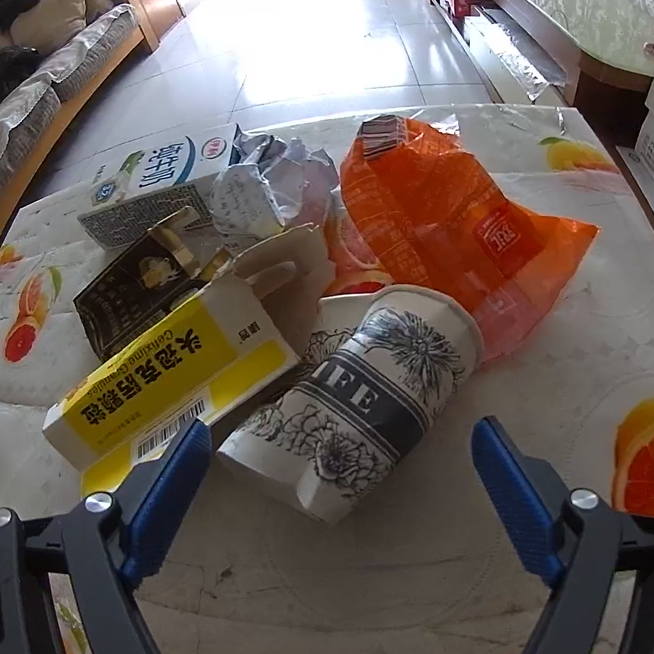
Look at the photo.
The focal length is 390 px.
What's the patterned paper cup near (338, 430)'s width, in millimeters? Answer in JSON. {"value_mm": 40}
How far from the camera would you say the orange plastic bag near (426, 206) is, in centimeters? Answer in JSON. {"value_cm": 14.0}
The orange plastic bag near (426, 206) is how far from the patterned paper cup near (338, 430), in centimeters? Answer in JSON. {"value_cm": 8.7}
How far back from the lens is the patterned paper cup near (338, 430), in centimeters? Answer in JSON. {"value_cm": 10.9}
